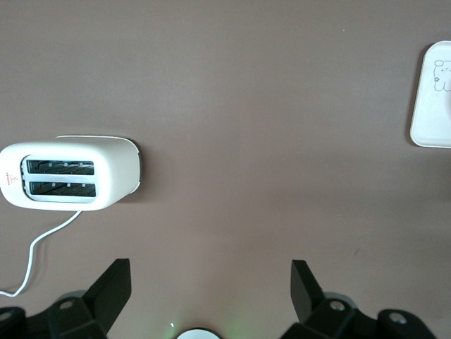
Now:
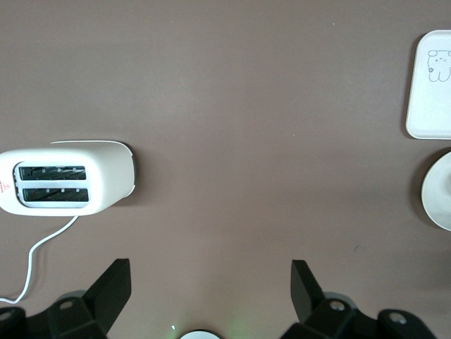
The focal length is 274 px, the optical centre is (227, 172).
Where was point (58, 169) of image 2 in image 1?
[65, 164]
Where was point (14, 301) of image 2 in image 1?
[13, 294]
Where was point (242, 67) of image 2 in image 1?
[251, 69]
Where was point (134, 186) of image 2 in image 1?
[139, 183]
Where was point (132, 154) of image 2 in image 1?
[138, 151]
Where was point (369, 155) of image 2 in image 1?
[373, 160]
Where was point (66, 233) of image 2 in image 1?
[68, 227]
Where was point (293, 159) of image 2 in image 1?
[298, 162]
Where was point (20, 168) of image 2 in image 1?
[27, 161]
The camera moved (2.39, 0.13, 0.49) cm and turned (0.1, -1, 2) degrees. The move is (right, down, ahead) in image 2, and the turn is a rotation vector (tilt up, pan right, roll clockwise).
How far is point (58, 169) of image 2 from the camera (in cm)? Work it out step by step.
Same point in image 1: (65, 164)
Lens distortion: small
With the camera's turn undone = (65, 164) rotated by (-0.1, 1, -2) degrees = (71, 170)
Parallax in x = 71 - 58 = 13 px
Pixels from centre = 71 - 227 = -156 px
Depth = (focal length × move right - pixels from centre × move ahead) / parallax = (274 × 2.39 - (-156) × 0.49) / 13 = (654.86 - (-76.44)) / 13 = 731.3 / 13 = 56.3 cm
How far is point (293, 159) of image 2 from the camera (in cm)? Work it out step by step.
Same point in image 1: (298, 162)
Lens distortion: small
With the camera's turn undone = (298, 162) rotated by (-0.1, 1, -2) degrees = (303, 160)
Parallax in x = 303 - 293 = 10 px
Pixels from centre = 303 - 227 = 76 px
Depth = (focal length × move right - pixels from centre × move ahead) / parallax = (274 × 2.39 - 76 × 0.49) / 10 = (654.86 - 37.24) / 10 = 617.62 / 10 = 61.8 cm
